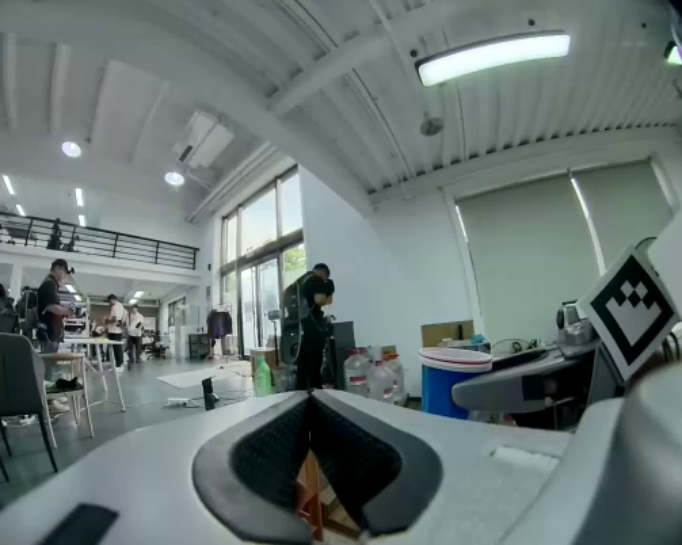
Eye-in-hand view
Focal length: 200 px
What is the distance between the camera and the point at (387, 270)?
~2.73 meters

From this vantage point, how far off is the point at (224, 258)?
~5.28 meters

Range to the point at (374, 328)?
~2.69 meters

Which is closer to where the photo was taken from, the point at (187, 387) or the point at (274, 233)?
The point at (187, 387)

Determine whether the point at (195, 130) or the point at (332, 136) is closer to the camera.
The point at (332, 136)

